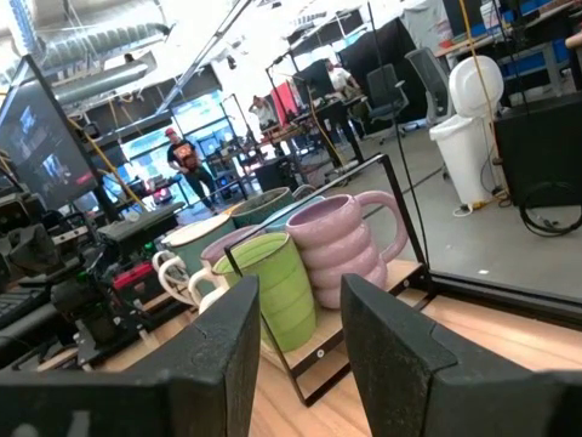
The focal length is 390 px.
Operator: How far back from the lens is point (96, 20)?
(A) 6.5 metres
(B) 1.5 metres
(C) 2.5 metres
(D) 4.0 metres
Robot: D
Operator: How far back from the lens is point (182, 60)?
(A) 5.0 metres
(B) 14.0 metres
(C) 9.9 metres
(D) 7.1 metres
Robot: A
Operator: How far back from the lens is point (98, 313)?
(A) 0.3 metres
(B) 0.7 metres
Robot: B
Operator: How far back from the lens is point (519, 101)?
(A) 5.6 metres
(B) 3.0 metres
Robot: B
Operator: How far back from the lens is point (495, 238)?
(A) 6.3 metres
(B) 2.3 metres
(C) 10.5 metres
(D) 3.8 metres
Robot: B
Operator: How far back from the lens is point (364, 114)?
(A) 19.1 metres
(B) 4.8 metres
(C) 2.4 metres
(D) 9.5 metres
Robot: B
